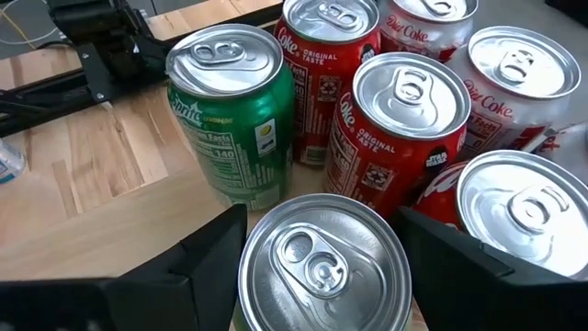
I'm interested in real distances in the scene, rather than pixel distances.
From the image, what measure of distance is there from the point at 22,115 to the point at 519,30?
23.24 inches

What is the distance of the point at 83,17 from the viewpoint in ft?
1.22

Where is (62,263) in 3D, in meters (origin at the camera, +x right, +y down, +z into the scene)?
(-0.169, 0.070, 0.209)

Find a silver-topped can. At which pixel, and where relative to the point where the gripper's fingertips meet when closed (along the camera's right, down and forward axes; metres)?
(322, 262), offset (-0.004, 0.012, -0.016)

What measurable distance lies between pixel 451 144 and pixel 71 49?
661 mm

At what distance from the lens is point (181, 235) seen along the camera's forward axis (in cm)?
22.2

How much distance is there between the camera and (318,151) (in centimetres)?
22.5

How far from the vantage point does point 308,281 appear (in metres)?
0.09

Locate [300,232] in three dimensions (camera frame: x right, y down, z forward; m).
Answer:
(0.000, 0.022, 0.098)

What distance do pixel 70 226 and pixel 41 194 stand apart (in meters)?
0.24

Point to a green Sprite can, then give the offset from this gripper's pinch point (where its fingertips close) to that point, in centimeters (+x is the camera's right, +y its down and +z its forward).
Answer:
(231, 120), offset (-4.3, -3.9, 3.0)

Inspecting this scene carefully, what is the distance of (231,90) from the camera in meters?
0.13

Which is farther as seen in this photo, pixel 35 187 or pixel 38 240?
pixel 35 187

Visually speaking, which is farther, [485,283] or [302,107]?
[302,107]

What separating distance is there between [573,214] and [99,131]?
531 millimetres

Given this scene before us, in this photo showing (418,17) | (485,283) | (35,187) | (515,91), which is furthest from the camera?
(35,187)

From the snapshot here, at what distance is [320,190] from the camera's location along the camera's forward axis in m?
0.24

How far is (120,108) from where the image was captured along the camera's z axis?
470mm

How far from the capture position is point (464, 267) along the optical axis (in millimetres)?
69
